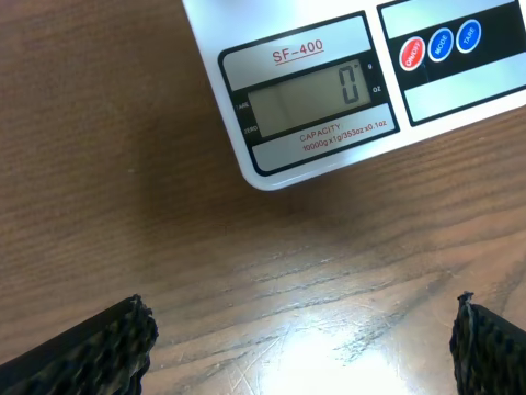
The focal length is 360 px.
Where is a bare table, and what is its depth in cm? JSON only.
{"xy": [315, 263], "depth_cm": 17.0}
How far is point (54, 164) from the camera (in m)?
0.16
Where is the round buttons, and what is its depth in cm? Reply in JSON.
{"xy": [442, 46], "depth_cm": 16.2}
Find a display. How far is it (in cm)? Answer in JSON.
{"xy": [309, 104], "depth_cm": 15.5}
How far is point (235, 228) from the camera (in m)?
0.17
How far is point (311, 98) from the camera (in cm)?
15.5
